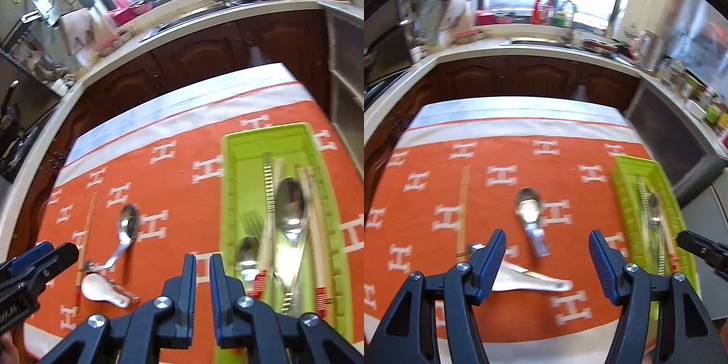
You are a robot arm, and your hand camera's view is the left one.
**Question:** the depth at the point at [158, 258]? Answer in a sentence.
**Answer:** The scene depth at the point at [158, 258] is 27.1 cm.

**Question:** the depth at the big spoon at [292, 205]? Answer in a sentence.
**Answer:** The scene depth at the big spoon at [292, 205] is 21.0 cm.

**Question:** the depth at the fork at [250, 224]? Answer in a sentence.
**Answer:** The scene depth at the fork at [250, 224] is 24.1 cm.

